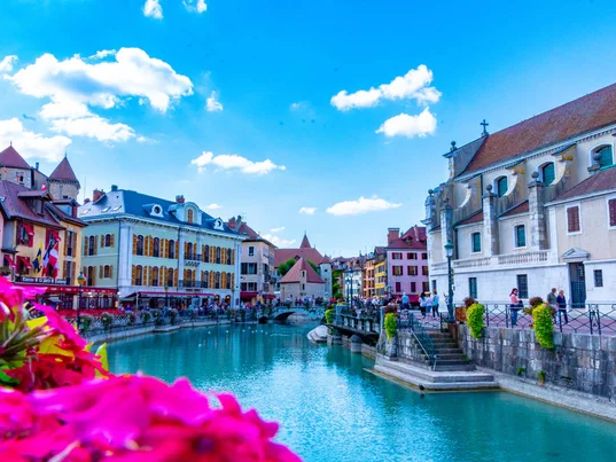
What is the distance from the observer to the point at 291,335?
163 ft

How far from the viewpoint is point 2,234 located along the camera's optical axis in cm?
3397

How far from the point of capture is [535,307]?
18.6m

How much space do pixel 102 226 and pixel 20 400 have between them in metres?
57.8

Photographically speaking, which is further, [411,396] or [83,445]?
[411,396]

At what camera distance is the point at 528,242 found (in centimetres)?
3393

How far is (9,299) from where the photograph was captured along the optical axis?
6.29ft

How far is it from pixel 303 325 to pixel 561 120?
3962 cm

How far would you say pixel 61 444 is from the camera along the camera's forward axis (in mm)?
1093

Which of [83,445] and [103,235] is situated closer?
[83,445]

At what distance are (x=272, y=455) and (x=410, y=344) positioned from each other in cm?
2328

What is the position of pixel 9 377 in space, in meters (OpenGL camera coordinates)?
(-1.00, -0.49, -1.71)

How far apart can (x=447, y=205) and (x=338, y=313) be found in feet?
41.3

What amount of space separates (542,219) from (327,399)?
20.3 metres

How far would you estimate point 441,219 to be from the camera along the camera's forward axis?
4220cm

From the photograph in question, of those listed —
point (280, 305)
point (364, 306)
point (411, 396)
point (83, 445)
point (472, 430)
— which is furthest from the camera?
point (280, 305)

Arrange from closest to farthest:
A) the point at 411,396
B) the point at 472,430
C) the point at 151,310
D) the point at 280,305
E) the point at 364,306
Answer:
the point at 472,430 < the point at 411,396 < the point at 364,306 < the point at 151,310 < the point at 280,305

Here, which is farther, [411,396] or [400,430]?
[411,396]

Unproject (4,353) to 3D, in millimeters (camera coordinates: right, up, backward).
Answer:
(-1039, -420, -1750)

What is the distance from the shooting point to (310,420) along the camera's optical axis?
54.2 feet

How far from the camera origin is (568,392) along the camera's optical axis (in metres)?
16.4

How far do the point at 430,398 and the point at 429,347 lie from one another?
383 centimetres

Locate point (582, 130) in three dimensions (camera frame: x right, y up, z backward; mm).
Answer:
(19210, 7073, -36398)
